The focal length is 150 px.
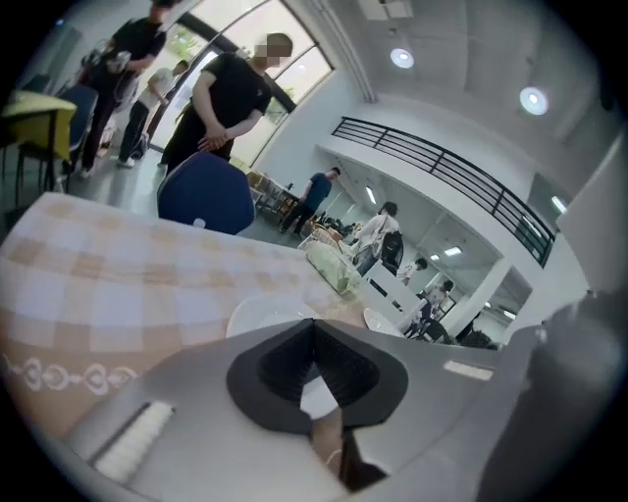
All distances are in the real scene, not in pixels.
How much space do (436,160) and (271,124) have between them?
393.4 centimetres

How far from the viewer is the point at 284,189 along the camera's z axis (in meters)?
2.99

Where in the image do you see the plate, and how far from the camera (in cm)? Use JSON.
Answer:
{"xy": [260, 314], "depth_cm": 15.6}

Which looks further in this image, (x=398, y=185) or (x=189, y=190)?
(x=398, y=185)

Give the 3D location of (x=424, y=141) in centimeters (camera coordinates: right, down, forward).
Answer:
(248.6, -240.2, 243.2)

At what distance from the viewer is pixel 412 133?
101.48 inches

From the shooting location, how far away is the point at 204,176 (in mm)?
478

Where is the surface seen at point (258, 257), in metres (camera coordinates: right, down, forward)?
(-0.101, 0.017, 0.262)

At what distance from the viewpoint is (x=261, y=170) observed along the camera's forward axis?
339.8 centimetres

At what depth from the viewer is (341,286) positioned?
35.6 centimetres

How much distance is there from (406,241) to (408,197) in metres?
1.93

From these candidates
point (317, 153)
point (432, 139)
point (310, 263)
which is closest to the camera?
point (310, 263)

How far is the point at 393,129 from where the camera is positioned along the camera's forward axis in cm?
282.5

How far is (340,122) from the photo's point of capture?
3.65 metres

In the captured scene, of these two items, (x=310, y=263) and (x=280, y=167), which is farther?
(x=280, y=167)

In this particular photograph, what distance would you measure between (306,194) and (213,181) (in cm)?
252.3

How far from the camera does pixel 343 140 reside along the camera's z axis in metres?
3.53

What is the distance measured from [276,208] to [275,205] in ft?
0.36
